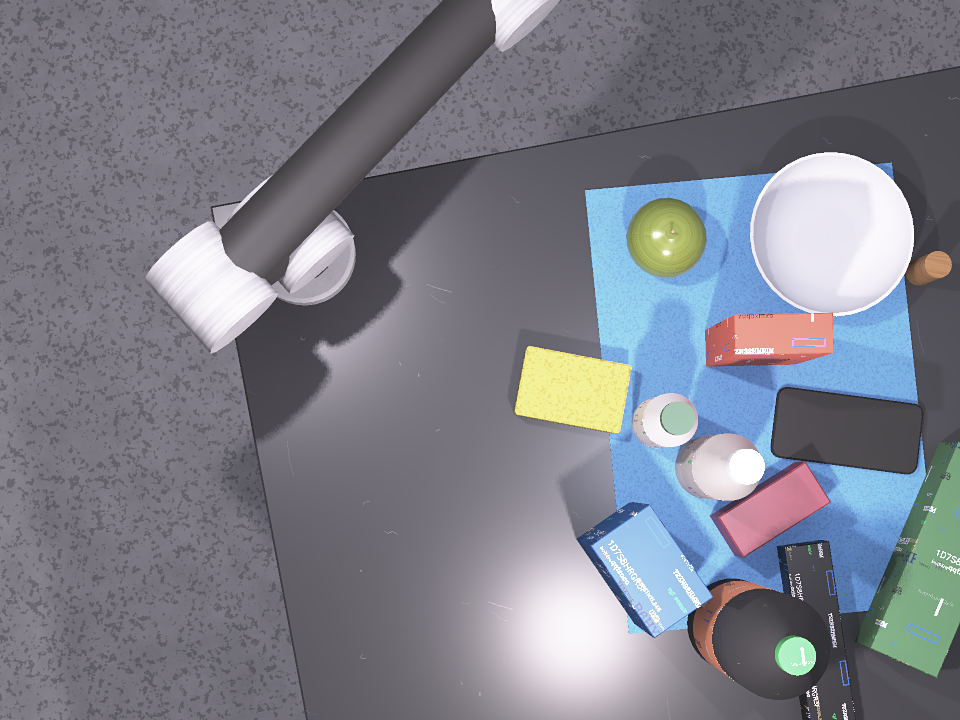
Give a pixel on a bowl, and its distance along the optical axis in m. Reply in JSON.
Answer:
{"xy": [832, 234], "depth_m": 1.783}

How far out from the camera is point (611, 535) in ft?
5.264

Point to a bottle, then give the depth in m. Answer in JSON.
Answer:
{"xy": [761, 638], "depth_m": 1.491}

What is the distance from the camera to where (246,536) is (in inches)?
93.78

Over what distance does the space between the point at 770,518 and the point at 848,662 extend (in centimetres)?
17.3

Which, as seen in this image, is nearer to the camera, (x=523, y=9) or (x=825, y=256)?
(x=523, y=9)

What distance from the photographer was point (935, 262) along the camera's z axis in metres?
1.721

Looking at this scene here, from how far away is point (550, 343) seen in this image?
1.775 metres

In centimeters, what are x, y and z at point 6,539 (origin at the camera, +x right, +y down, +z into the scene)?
(-61.5, 23.3, 237.3)

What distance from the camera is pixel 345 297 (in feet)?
5.816

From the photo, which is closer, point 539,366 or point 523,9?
point 523,9

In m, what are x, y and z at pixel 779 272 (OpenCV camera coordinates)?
(0.290, -0.085, 1.770)

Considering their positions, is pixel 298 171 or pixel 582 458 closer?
pixel 298 171

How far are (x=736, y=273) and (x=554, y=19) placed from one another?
766 millimetres

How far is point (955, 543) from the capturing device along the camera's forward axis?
1707mm

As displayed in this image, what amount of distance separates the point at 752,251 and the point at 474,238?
268mm

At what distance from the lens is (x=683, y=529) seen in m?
1.766

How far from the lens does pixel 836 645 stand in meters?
1.725

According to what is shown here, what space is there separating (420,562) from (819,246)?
0.495m
